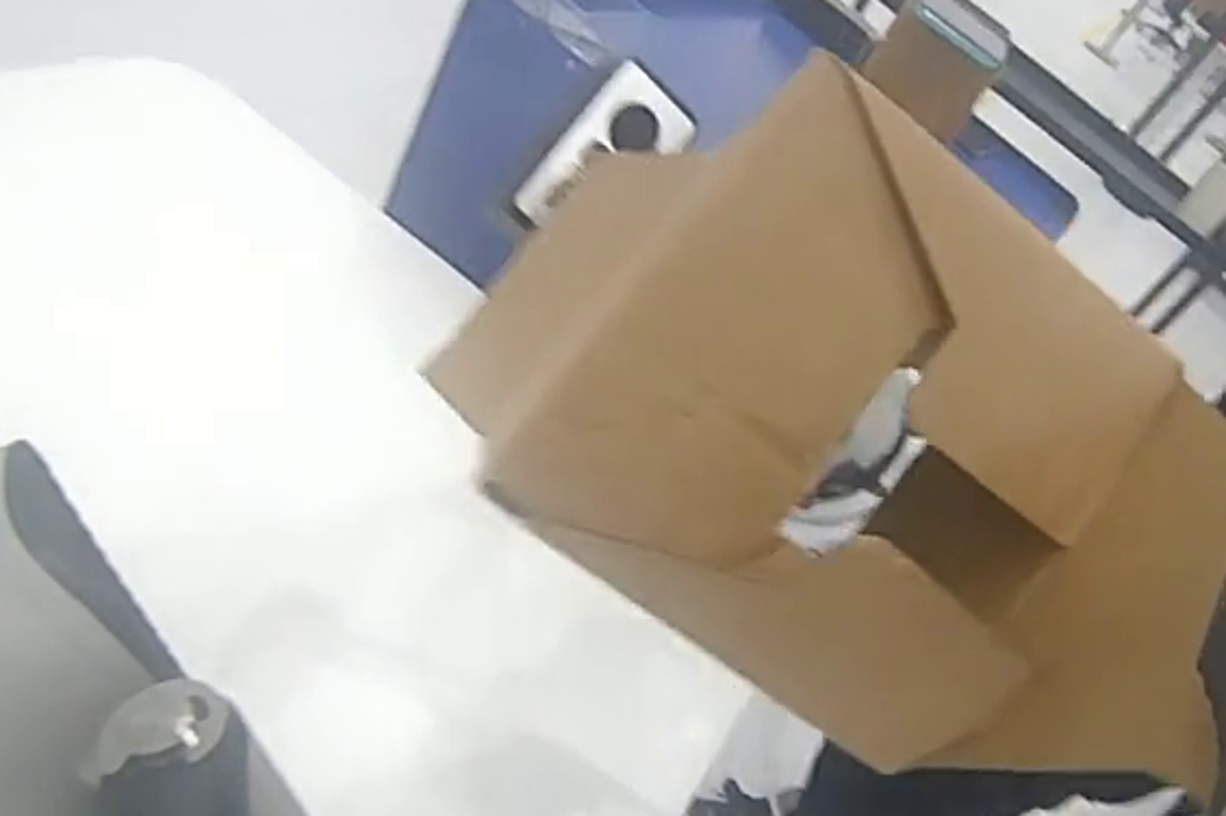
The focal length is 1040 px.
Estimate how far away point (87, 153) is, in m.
0.616
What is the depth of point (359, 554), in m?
0.524
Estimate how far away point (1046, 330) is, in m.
0.169
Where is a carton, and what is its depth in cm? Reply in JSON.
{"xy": [808, 387], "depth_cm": 15.9}
